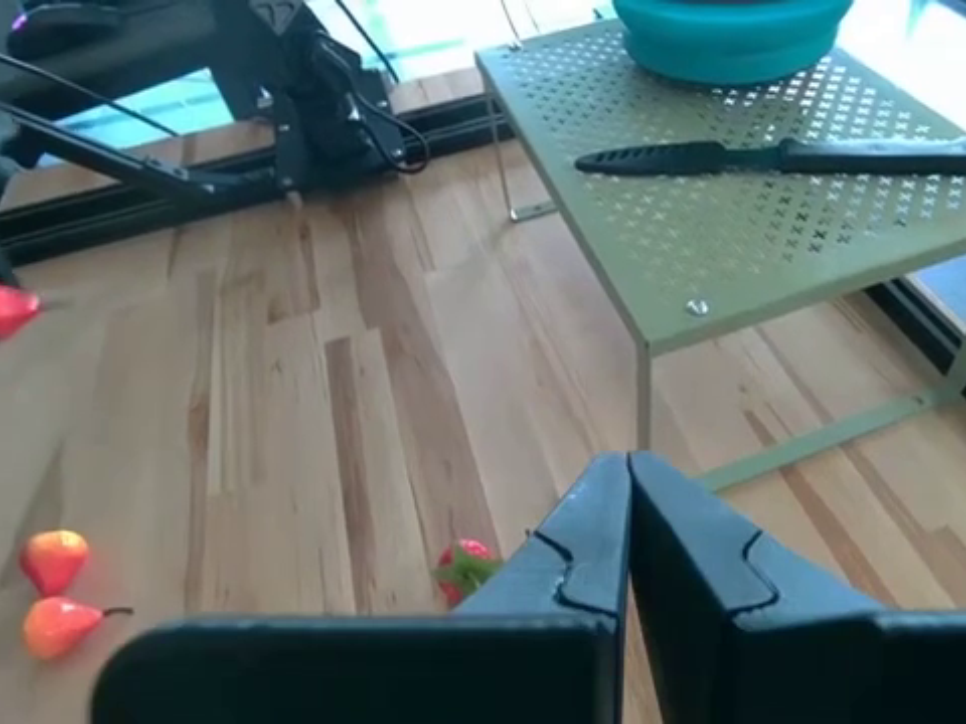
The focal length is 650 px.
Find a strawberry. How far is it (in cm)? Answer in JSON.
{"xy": [467, 562], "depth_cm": 35.3}
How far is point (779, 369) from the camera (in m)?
0.459
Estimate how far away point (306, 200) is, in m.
0.642
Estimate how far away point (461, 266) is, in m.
0.558
